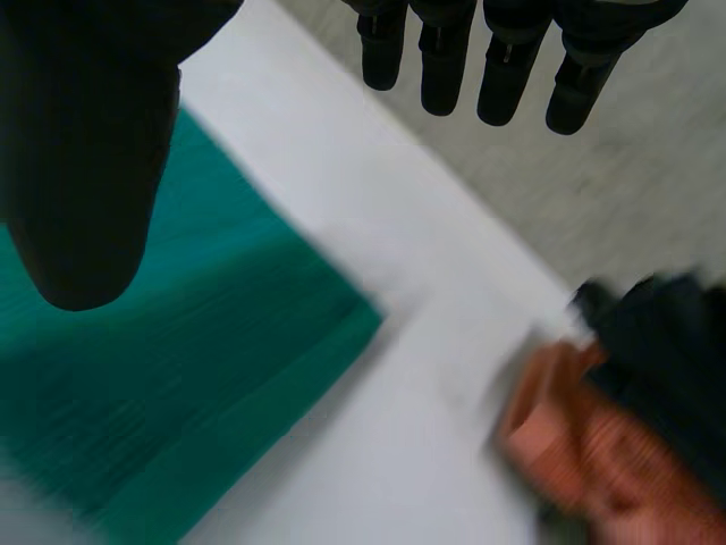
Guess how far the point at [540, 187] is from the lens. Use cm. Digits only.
58.0

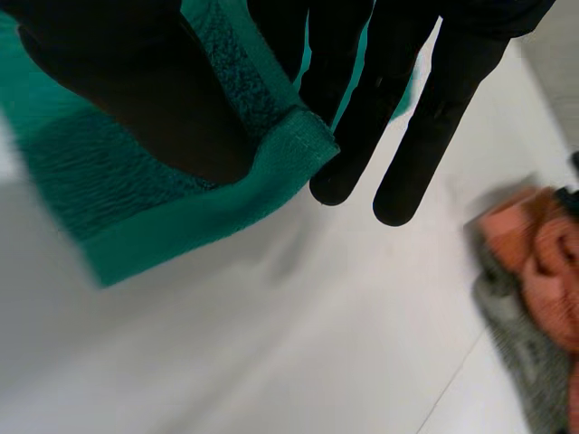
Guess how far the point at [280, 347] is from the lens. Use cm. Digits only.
18.9

